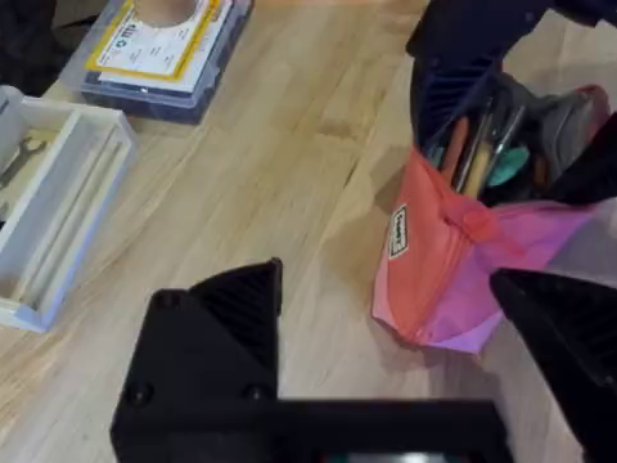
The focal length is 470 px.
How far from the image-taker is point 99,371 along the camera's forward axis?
321 mm

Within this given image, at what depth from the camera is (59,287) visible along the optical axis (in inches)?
13.54

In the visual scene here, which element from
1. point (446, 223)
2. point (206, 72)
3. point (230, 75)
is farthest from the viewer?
point (230, 75)

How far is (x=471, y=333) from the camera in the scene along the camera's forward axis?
1.020ft

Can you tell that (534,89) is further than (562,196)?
Yes

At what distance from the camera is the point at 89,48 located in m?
0.433

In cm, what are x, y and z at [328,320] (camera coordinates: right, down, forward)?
(1.4, 6.5, 33.8)

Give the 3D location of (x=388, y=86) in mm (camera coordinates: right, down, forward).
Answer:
(76, -137, 449)

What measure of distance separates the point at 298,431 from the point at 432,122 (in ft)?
0.742

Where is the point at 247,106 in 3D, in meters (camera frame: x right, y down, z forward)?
(-0.058, -0.118, 0.441)

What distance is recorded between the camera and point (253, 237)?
372mm

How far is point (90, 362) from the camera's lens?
324 millimetres

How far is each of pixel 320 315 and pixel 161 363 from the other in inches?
9.12

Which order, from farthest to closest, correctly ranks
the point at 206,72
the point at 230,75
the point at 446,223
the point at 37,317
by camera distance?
1. the point at 230,75
2. the point at 206,72
3. the point at 37,317
4. the point at 446,223

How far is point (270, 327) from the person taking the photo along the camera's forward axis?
135 millimetres

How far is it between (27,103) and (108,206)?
0.115 metres

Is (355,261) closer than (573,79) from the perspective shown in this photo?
Yes

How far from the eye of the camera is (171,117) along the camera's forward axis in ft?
1.403

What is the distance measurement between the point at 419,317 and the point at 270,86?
0.271 metres

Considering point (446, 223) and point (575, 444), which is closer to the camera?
point (446, 223)

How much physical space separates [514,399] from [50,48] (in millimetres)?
1958

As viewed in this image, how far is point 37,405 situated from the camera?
0.310 m

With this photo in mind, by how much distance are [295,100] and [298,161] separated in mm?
71
